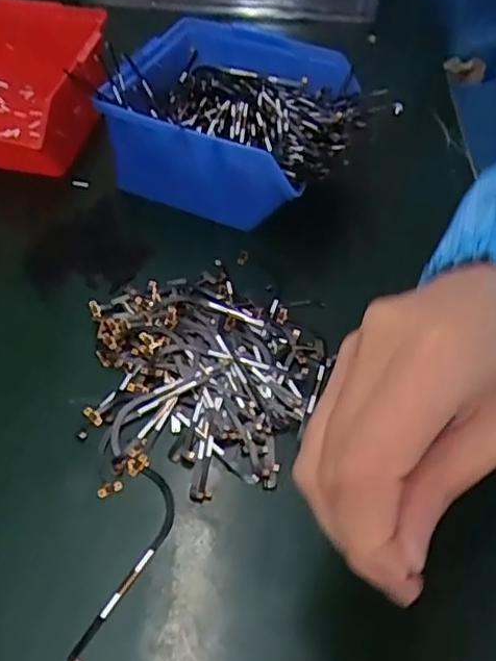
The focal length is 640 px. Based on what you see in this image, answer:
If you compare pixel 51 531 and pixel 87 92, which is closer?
pixel 51 531

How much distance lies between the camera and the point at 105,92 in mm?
375

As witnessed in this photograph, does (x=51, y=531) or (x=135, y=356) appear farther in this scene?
(x=135, y=356)

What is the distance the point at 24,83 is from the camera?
0.494 meters

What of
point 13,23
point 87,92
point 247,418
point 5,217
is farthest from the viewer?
point 13,23

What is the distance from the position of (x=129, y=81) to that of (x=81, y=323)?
15.9 centimetres

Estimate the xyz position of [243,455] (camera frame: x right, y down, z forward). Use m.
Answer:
(-0.002, 0.057, 0.292)

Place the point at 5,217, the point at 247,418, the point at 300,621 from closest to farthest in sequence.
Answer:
the point at 300,621, the point at 247,418, the point at 5,217

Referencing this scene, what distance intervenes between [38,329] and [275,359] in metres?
0.128

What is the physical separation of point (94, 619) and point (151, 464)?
69 millimetres

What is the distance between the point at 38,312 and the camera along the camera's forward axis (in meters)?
0.351

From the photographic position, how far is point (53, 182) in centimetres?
42.5

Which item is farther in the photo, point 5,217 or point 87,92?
point 5,217

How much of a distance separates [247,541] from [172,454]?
53 mm

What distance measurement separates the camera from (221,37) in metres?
0.440

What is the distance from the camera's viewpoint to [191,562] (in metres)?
0.259

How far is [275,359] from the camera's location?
1.068 ft

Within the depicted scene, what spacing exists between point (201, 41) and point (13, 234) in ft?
0.622

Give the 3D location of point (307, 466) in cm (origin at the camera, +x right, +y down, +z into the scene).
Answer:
(1.8, 4.2, 19.9)

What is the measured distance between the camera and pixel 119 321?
338 mm

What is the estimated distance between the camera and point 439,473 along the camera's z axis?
18.8 cm

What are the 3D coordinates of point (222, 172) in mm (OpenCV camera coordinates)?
(-15, -90, 368)

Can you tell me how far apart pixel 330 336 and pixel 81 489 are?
148 millimetres
